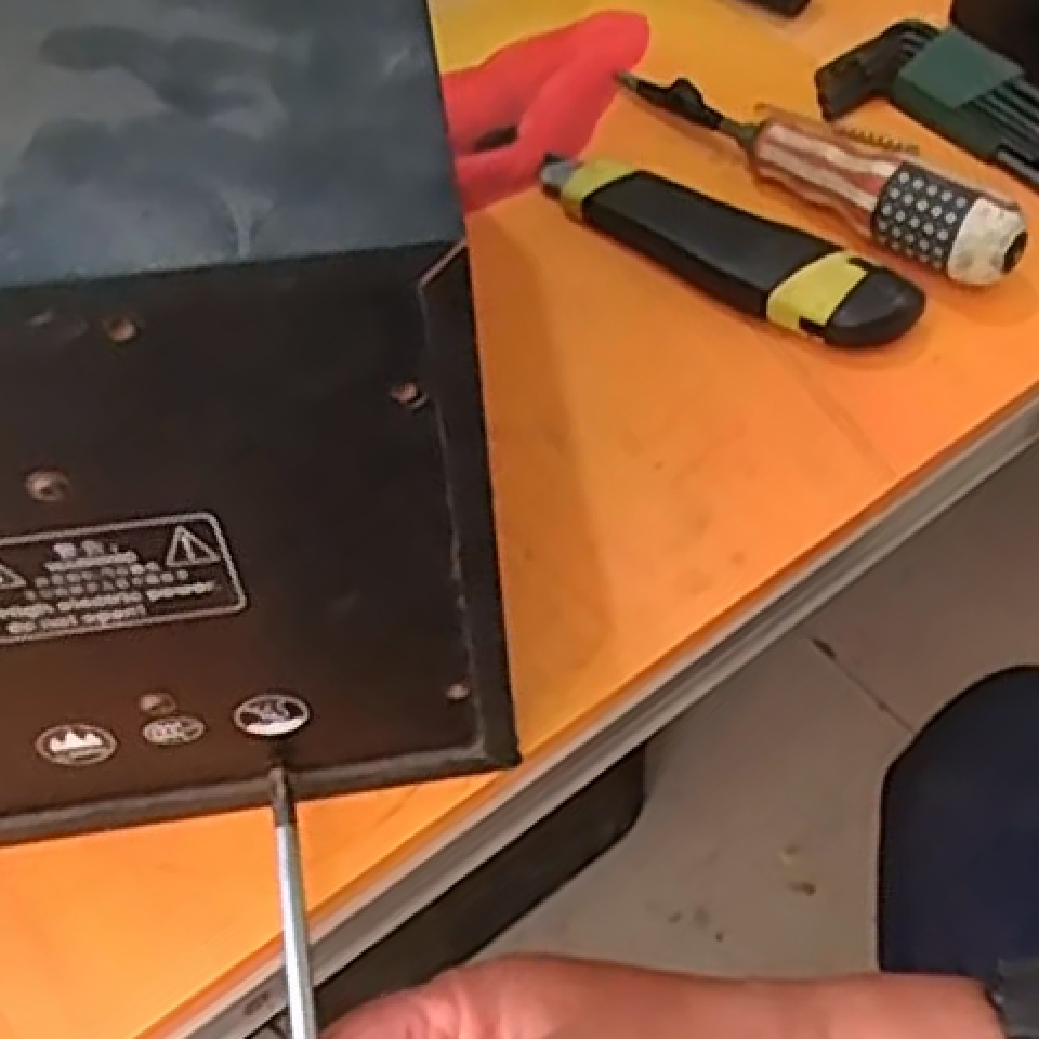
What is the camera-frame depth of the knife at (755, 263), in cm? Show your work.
Opposite edges: (537, 177), (914, 324)
True size across the line of sight ≈ 15.0 cm
Apparent size = √((914 - 537)² + (324 - 177)²) = 405 px
Focal length ≈ 1340 px
Depth = focal length · true size / apparent size = 1340 · 15.0 / 405 = 49.6 cm
